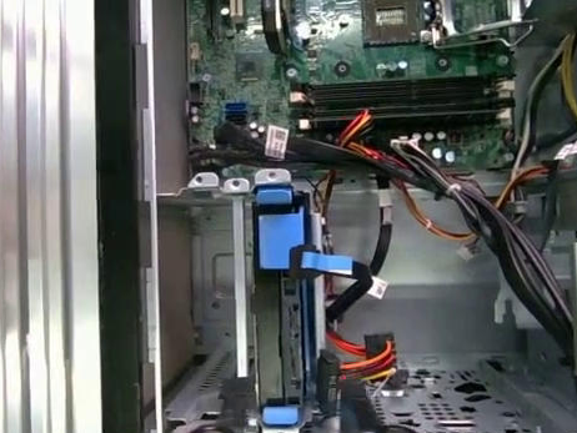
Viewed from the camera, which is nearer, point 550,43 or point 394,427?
point 394,427

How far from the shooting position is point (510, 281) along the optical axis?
0.268 m

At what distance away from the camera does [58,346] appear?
40.6 cm

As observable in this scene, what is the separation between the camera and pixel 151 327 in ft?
0.760

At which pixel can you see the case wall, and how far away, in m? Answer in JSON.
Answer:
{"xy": [116, 214], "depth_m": 0.226}

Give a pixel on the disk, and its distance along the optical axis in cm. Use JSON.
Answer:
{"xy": [286, 312], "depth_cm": 24.2}

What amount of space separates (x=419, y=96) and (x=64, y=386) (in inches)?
14.43

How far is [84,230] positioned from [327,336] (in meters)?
0.229

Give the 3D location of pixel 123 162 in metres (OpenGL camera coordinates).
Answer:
(-0.077, 0.025, -0.227)

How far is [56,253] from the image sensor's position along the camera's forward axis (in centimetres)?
40.7

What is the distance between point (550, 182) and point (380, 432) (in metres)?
0.238

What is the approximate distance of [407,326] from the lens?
1.277 ft

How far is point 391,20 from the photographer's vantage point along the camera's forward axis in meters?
0.375

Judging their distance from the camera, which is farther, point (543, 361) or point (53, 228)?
point (53, 228)

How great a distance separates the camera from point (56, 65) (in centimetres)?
40.8

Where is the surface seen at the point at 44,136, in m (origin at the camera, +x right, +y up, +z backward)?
(-0.208, 0.068, -0.409)

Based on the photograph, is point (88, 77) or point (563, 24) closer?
point (563, 24)

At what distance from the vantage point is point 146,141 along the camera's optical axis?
23.2 cm

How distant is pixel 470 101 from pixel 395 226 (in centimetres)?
10.7
